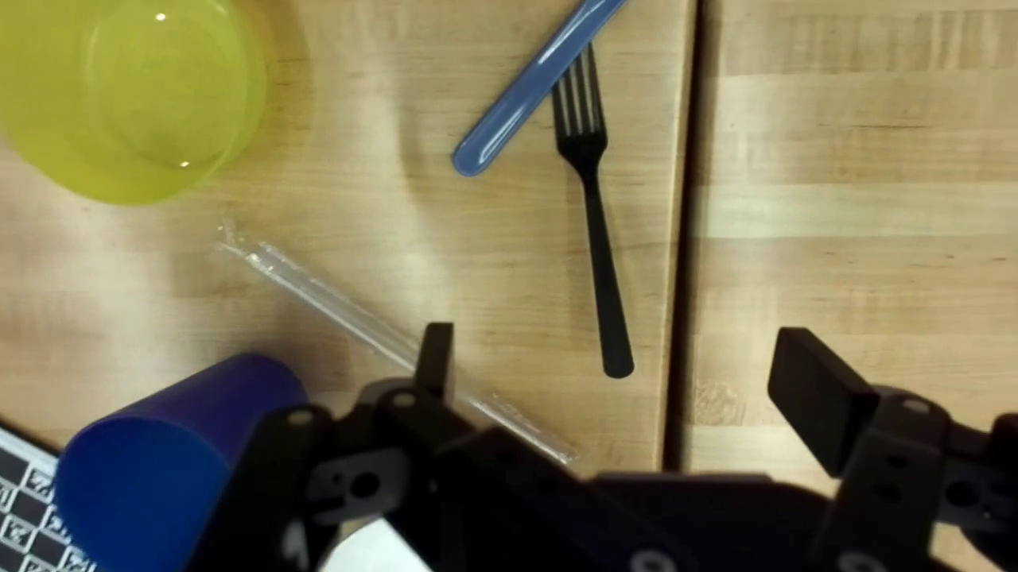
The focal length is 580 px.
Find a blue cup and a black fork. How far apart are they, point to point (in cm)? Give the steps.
Blue cup: at (151, 477), depth ≈ 29.0 cm
Black fork: at (604, 278), depth ≈ 28.1 cm
Gap in the image plane ≈ 24.4 cm
Depth gap = 29.0 - 28.1 = 0.9 cm
Straight-line distance = √(gap in the image plane² + depth gap²) = √(24.4² + 0.9²) = 24.4 cm
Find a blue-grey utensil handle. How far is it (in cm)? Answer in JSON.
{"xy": [518, 103], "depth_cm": 28.3}
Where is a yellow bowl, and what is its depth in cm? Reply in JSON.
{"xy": [176, 96], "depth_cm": 29.5}
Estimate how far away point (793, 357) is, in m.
0.149
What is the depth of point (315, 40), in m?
0.288
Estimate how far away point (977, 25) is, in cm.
27.1
